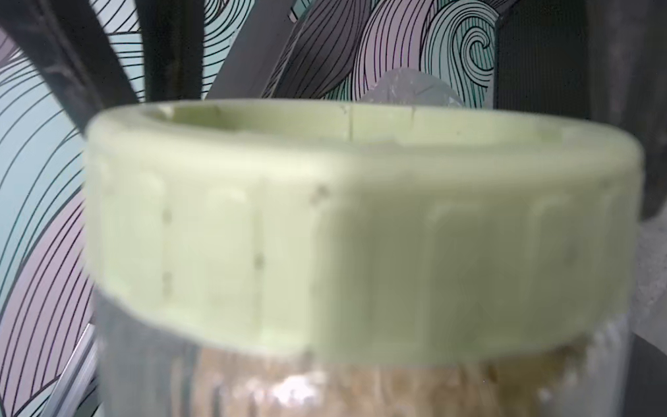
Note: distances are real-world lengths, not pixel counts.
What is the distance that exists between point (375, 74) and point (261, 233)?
670mm

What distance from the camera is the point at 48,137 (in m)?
0.520

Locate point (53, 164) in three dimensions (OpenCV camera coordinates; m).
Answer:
(-0.326, -0.051, 0.523)

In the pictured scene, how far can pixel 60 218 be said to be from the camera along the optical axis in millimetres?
526

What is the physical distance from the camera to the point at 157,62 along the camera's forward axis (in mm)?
92

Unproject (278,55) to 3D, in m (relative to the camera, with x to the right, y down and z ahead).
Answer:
(-0.059, -0.156, 0.466)

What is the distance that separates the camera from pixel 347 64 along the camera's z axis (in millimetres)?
662

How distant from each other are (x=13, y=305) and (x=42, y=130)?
0.606ft

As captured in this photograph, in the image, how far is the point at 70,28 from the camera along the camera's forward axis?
65 mm

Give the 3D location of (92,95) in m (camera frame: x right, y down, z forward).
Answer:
(-0.039, -0.017, 0.071)

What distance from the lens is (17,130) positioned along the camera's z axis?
510mm

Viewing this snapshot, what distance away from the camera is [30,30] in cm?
6.3

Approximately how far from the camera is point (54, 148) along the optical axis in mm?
522

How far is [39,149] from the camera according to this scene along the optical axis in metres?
0.518
